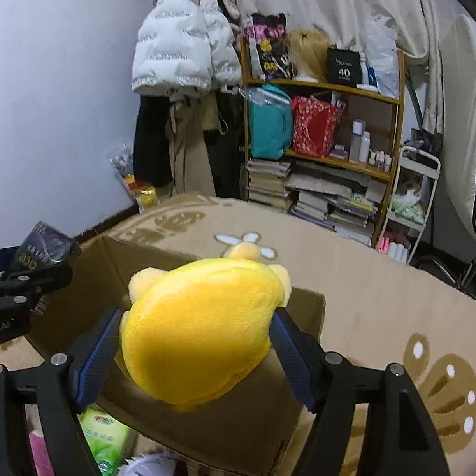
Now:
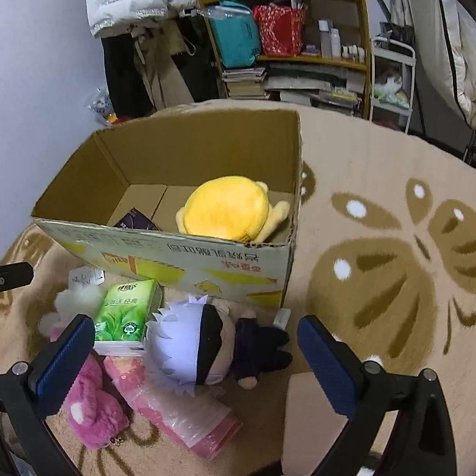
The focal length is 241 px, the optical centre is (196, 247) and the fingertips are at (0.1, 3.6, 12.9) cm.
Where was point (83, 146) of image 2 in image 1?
[86, 249]
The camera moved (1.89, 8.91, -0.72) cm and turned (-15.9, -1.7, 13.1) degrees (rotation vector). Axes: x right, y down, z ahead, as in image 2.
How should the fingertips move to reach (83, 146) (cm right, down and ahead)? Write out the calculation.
Same point in image 1: (86, 249)
Lens distortion: too large to triangulate
Depth ≈ 25.5 cm
Right of the camera ≈ -14.0 cm
Down from the camera ≈ -12.5 cm
From the fingertips = (right, down, depth) - fingertips = (-14.0, -12.5, 25.5) - (0.1, 3.6, 12.9) = (-14.1, -16.1, 12.6) cm
If I closed now, would that point be between the fingertips? no
